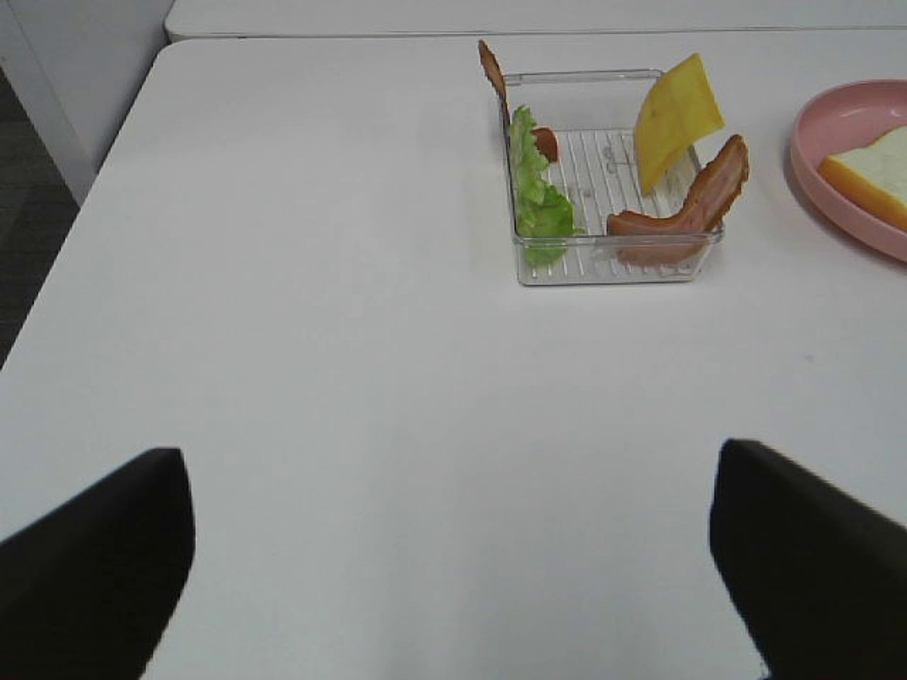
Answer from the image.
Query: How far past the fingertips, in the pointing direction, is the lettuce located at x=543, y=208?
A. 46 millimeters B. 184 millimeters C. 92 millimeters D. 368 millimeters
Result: D.
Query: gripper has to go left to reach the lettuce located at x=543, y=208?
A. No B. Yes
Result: A.
